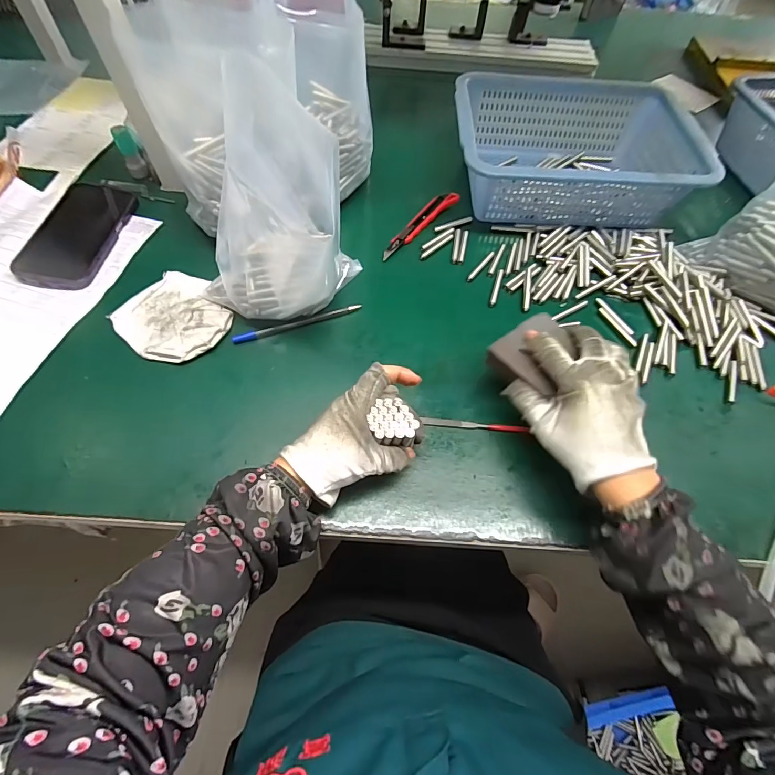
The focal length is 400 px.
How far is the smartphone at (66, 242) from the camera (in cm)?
48.8
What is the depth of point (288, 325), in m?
0.436
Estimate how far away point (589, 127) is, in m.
0.499
